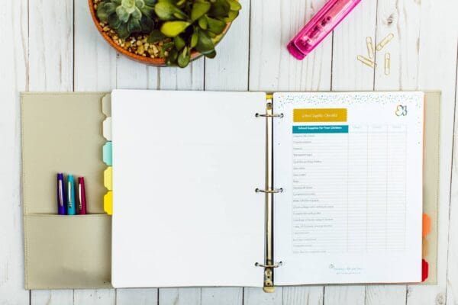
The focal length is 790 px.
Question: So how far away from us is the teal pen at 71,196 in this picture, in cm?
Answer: Roughly 113.0 centimetres.

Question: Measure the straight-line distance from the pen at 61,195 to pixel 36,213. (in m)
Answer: Roughly 0.047 metres.

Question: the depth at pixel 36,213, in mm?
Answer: Roughly 1135 millimetres.

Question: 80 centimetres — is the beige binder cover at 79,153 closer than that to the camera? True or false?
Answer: False.

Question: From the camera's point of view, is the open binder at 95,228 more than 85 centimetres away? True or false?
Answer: True.

